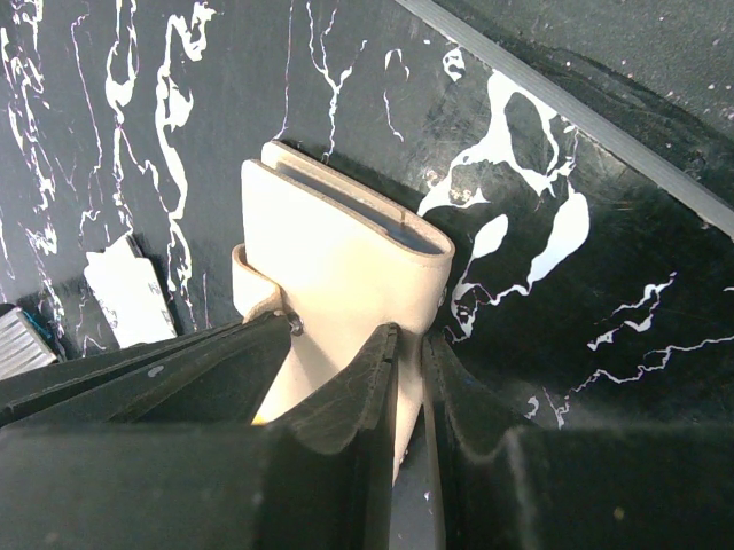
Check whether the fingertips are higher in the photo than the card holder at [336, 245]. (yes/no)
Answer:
No.
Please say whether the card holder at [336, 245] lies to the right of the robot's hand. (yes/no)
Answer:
No
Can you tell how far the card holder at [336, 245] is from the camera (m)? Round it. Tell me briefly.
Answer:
Seen from the camera, the card holder at [336, 245] lies at a depth of 0.14 meters.
